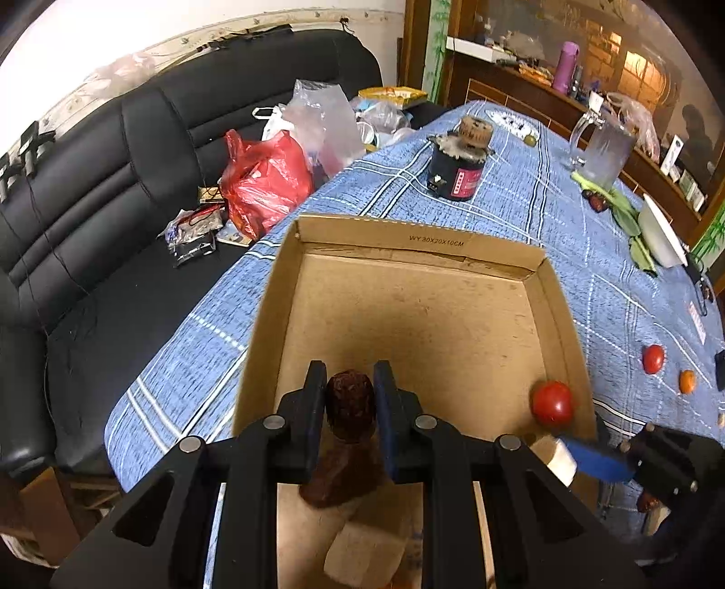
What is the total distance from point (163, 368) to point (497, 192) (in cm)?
37.4

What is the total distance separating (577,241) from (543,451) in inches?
10.53

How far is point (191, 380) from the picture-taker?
0.15m

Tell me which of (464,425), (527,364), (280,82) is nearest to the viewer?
(464,425)

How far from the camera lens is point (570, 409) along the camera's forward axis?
0.419 feet

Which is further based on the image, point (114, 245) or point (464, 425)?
point (114, 245)

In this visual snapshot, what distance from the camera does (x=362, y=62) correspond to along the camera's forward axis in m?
0.88

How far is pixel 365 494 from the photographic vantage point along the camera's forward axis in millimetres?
122

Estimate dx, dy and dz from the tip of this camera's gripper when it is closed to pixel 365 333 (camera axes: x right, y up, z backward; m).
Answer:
(0.011, 0.012, -0.047)

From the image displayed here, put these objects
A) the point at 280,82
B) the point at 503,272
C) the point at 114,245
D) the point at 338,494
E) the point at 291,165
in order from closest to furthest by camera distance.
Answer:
the point at 338,494 < the point at 503,272 < the point at 291,165 < the point at 114,245 < the point at 280,82

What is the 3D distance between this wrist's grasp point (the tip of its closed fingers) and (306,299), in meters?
0.07

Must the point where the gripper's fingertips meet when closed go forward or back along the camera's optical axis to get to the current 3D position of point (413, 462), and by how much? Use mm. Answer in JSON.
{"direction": "back", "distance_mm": 64}

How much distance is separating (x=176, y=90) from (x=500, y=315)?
3.206ft

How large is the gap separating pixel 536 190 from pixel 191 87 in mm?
936

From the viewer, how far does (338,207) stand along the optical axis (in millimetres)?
241

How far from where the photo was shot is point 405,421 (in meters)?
0.08

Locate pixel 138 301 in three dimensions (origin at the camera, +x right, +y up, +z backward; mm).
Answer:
(-557, -11, -588)

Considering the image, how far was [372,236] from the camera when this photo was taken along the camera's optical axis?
19.1 cm

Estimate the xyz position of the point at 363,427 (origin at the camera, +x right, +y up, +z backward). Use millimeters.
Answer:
(6, -53, -106)

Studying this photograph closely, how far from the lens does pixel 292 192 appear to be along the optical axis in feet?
1.86

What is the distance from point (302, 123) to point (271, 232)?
0.50 meters

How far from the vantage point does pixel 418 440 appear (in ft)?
0.24

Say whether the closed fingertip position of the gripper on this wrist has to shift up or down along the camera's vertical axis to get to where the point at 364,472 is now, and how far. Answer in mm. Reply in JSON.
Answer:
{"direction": "down", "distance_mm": 59}

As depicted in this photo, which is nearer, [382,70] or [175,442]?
[175,442]

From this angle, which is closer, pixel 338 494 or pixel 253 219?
pixel 338 494

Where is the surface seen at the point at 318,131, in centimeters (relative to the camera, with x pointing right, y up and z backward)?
(-7.2, 38.9, -57.1)

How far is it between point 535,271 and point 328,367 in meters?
0.18
